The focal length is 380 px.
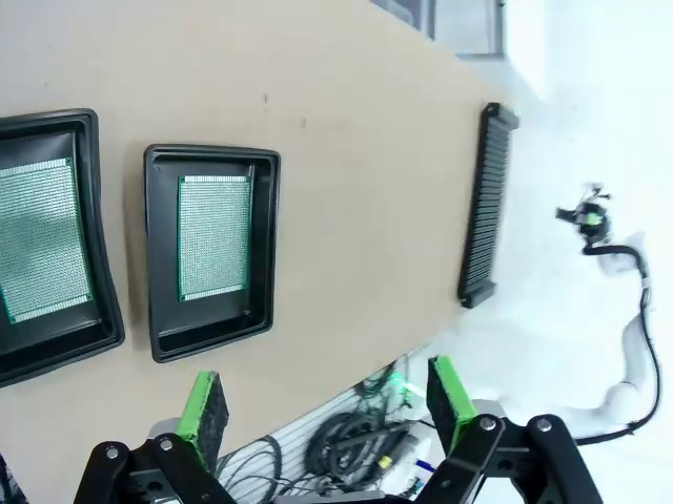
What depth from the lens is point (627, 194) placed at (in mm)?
1456

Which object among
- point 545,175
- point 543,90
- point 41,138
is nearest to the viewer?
point 41,138

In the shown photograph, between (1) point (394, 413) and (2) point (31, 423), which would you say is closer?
(2) point (31, 423)

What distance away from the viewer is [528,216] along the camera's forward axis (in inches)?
72.53

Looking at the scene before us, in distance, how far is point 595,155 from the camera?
153.9cm

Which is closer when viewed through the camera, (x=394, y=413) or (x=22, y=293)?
(x=22, y=293)

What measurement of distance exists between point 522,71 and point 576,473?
125.3 cm

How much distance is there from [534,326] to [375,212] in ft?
5.726

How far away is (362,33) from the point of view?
1.453ft

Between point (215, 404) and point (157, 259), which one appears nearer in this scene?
point (215, 404)

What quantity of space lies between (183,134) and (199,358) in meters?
0.226

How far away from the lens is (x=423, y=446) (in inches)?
48.77

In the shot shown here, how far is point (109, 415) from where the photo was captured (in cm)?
30.2

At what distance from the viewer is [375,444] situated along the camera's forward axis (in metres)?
1.027

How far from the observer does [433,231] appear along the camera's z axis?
70.9 centimetres

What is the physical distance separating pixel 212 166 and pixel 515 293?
197.1 centimetres

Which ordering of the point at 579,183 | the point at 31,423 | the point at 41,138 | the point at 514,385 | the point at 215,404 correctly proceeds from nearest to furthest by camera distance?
the point at 215,404
the point at 41,138
the point at 31,423
the point at 579,183
the point at 514,385

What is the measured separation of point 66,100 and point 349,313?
456 millimetres

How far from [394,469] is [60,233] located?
120.2 centimetres

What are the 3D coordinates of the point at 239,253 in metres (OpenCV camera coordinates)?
(-0.099, -0.003, 0.388)

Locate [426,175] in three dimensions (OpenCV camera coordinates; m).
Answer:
(0.162, -0.140, 0.642)

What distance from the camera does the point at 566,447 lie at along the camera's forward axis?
0.243 feet

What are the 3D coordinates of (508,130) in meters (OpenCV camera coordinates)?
(0.443, -0.319, 0.861)
